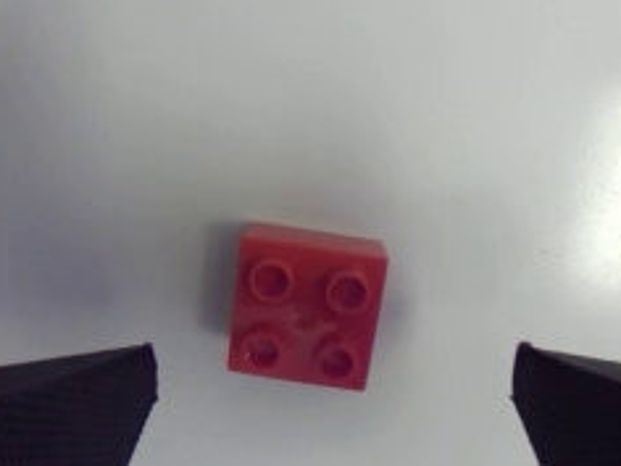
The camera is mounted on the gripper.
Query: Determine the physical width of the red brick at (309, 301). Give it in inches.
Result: 1.2 inches
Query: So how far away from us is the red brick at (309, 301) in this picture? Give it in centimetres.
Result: 12.6 centimetres
